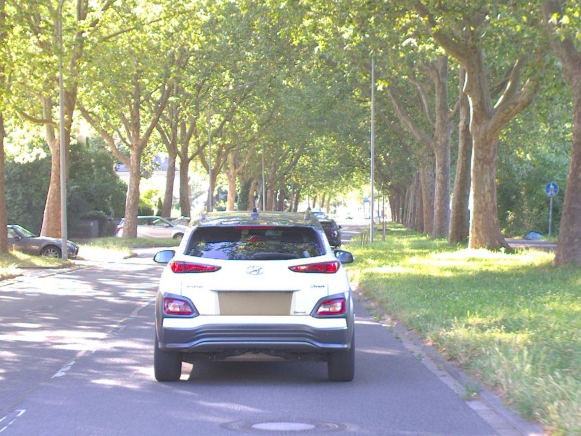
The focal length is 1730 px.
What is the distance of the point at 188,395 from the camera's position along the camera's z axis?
1452cm

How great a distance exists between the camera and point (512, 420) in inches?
518

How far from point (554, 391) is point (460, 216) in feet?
213

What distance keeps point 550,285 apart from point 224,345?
1457 cm

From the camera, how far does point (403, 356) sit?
18731 mm

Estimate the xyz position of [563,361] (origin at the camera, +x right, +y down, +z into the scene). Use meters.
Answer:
(2.42, 1.26, 15.33)

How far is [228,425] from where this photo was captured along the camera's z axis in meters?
12.4

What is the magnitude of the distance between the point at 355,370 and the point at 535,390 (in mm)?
2315

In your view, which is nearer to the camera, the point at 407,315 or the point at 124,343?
the point at 124,343

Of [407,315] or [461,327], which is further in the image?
[407,315]

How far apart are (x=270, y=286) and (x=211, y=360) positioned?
968 millimetres

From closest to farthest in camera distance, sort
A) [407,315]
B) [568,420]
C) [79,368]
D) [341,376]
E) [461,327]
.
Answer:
[568,420], [341,376], [79,368], [461,327], [407,315]

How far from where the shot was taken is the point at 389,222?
73.0 meters

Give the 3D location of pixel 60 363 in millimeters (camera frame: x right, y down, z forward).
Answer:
(-2367, 1485, 17741)

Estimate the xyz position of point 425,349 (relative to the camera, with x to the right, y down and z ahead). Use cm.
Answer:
(151, 146, 1938)

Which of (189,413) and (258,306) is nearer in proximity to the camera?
(189,413)

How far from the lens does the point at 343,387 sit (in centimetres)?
1507

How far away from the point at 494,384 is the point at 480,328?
5.71 m

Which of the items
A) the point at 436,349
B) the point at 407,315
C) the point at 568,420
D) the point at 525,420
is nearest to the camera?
the point at 568,420

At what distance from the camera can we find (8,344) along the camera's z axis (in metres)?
19.9

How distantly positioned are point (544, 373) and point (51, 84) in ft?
150

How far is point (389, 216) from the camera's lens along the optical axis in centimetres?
7302

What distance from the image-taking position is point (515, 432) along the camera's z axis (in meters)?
12.5
